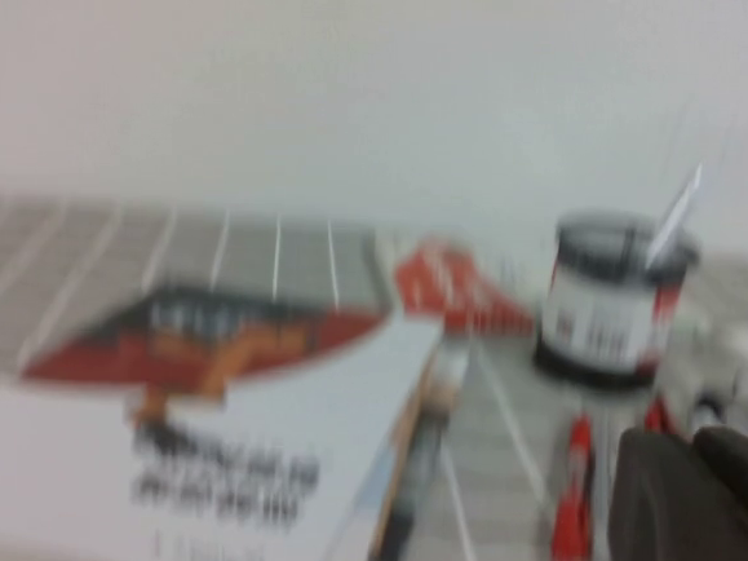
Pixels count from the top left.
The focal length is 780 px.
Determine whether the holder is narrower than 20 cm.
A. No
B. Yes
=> B
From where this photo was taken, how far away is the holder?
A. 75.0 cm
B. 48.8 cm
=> B
